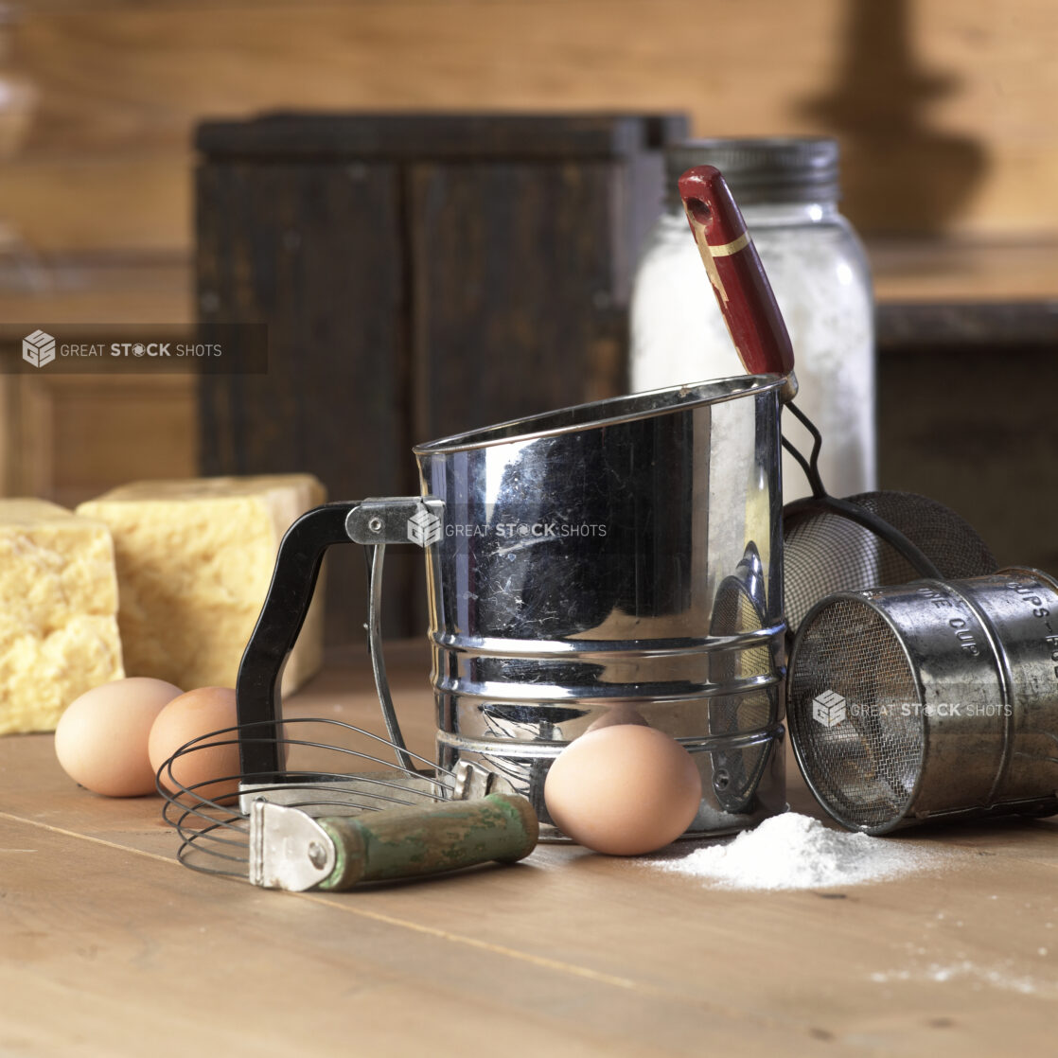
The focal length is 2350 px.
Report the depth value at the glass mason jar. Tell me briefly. That's 102.6 cm.
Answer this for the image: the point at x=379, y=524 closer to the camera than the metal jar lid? yep
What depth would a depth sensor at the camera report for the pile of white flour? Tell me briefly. It's about 77.5 cm away.
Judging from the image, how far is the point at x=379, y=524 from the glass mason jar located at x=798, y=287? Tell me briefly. Straight line: 29.7 cm.
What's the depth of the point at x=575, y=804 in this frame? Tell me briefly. I'd estimate 78.4 cm.
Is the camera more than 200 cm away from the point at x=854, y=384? nope
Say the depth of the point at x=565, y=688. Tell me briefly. Roughly 79.8 cm from the viewpoint.
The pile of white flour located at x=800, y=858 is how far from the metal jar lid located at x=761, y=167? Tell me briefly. About 36.4 cm.
